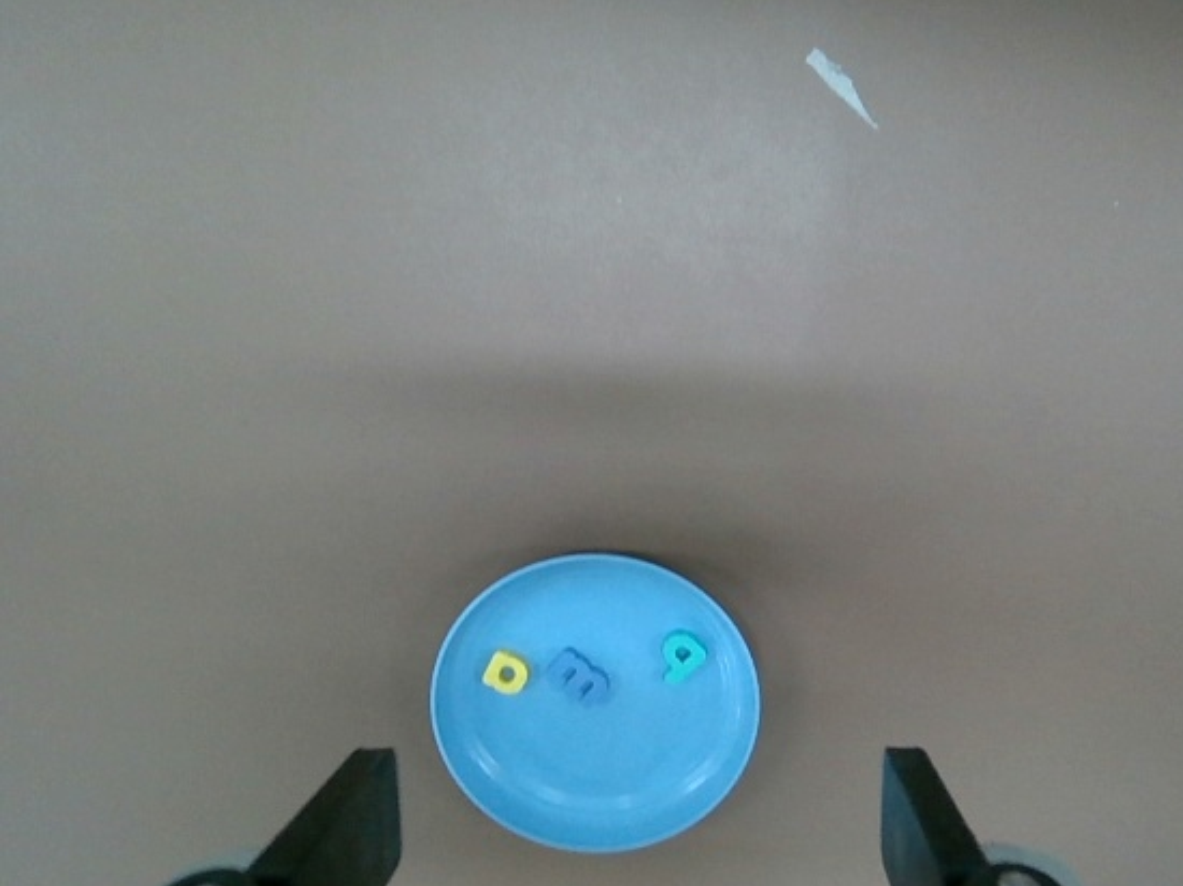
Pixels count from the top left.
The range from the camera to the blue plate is fifty-two centimetres.
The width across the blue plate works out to twenty centimetres.
